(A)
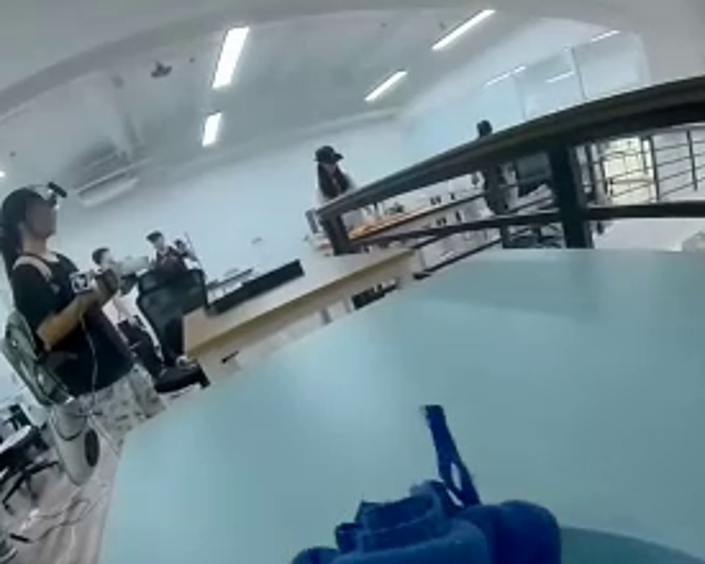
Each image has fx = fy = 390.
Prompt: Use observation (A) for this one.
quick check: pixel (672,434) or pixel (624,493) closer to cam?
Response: pixel (624,493)

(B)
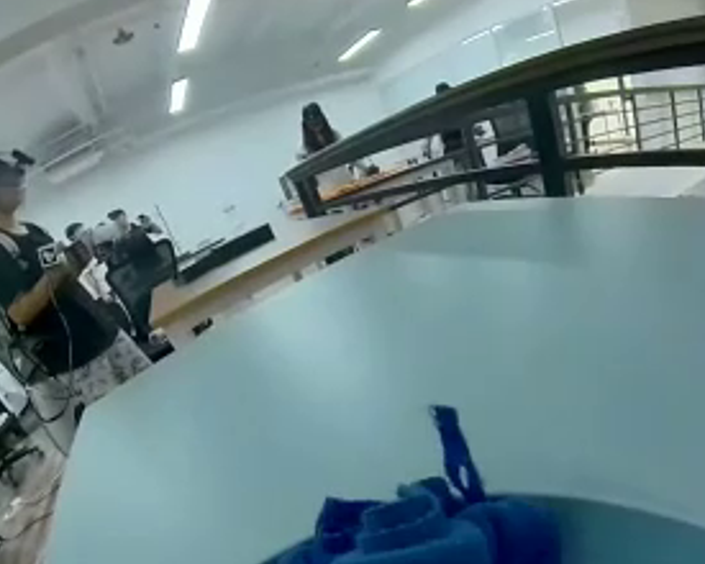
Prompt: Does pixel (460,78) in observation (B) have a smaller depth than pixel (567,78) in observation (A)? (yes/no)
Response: no

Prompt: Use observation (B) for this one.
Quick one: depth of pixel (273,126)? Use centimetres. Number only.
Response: 656.8

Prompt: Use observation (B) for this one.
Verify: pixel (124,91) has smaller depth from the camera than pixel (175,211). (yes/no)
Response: yes

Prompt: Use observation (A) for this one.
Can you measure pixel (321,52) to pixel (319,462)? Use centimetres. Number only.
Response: 633.6

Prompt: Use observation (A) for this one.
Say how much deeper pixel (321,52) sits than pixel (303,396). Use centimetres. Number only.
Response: 511.8

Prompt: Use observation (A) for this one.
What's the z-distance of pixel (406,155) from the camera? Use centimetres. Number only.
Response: 745.7

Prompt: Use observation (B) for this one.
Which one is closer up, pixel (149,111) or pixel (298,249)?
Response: pixel (298,249)

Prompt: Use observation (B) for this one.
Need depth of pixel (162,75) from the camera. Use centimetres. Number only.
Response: 526.9

